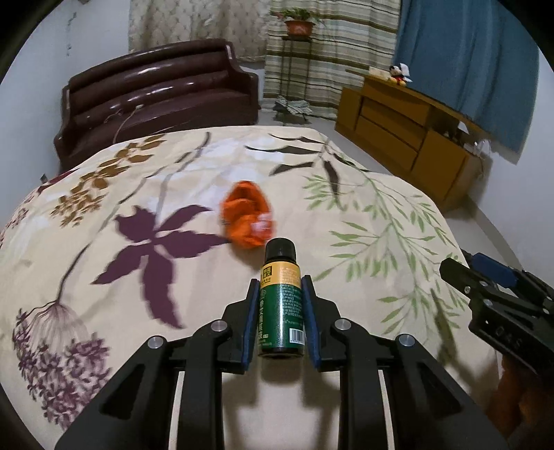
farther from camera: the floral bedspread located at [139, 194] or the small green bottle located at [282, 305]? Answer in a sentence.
Ranking the floral bedspread located at [139, 194] and the small green bottle located at [282, 305] by depth, the farther comes out as the floral bedspread.

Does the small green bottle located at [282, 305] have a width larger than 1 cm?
yes

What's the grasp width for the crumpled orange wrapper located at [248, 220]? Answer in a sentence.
From the image, the width of the crumpled orange wrapper located at [248, 220] is estimated at 3.8 cm.

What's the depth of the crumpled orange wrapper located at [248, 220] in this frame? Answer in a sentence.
The range from the camera to the crumpled orange wrapper located at [248, 220] is 15.4 cm.

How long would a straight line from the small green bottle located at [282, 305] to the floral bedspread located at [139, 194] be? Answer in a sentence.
From the small green bottle located at [282, 305] to the floral bedspread located at [139, 194] it is 21.3 cm.

